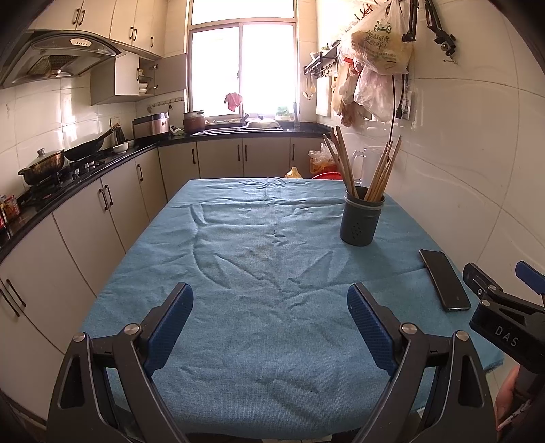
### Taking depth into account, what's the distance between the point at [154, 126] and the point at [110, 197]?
Approximately 77.1cm

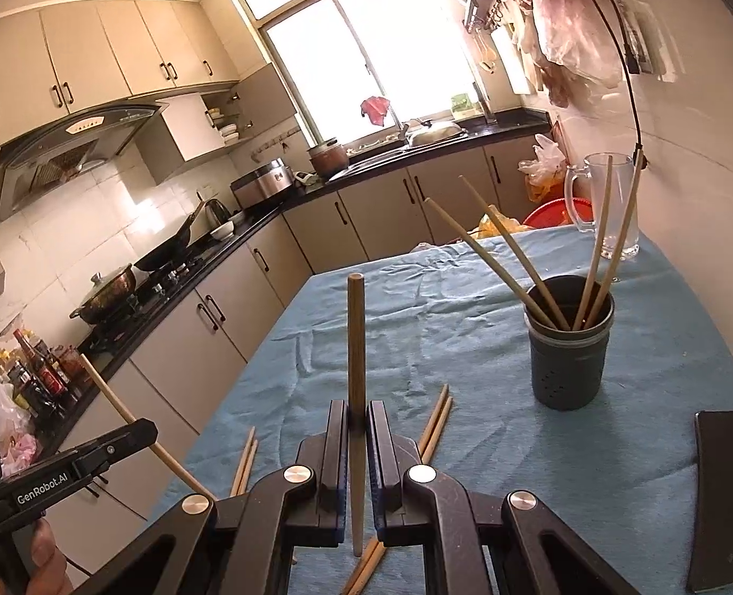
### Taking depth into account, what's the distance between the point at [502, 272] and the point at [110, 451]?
Approximately 30.1cm

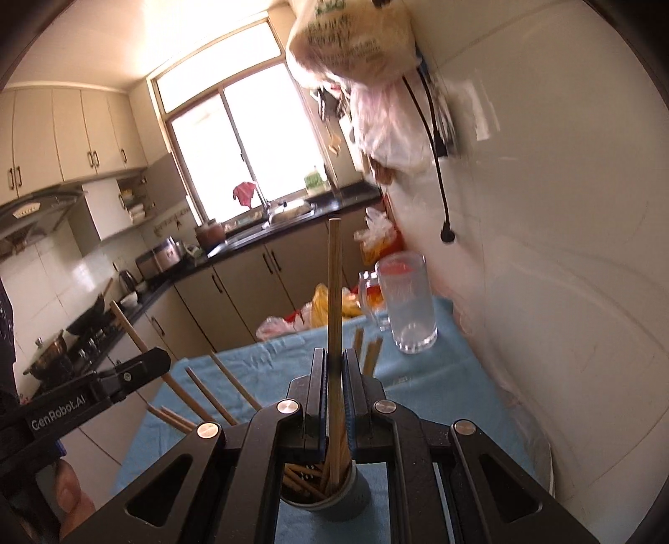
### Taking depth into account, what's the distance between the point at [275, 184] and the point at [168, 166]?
Approximately 95.4cm

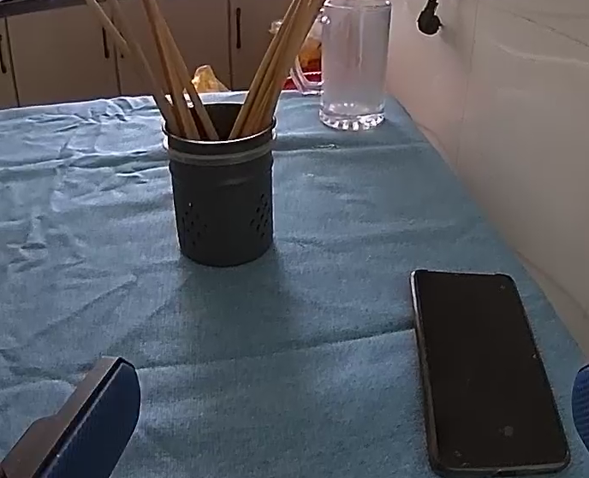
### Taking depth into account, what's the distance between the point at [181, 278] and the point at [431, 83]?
Approximately 63.3cm

